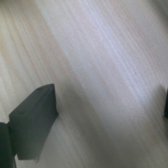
Using depth, how far is the spot at [117, 85] from the spot at [120, 22]? [centimeters]

4.7

Please compute the straight-line distance between the spot at [19, 62] and the spot at [150, 10]. [centimeters]

10.5

What depth would a depth sensor at the camera report for the spot at [117, 85]? [centimeters]

10.7

What's the depth of the spot at [109, 58] in this frame? [centimeters]

10.9

how far between the spot at [65, 141] and the spot at [78, 146]
[centimeters]

1.0

Guess how far the spot at [65, 141] is from the lens. [centimeters]

10.5

What's the z-distance of the spot at [19, 62] from the camera? [centimeters]

11.6

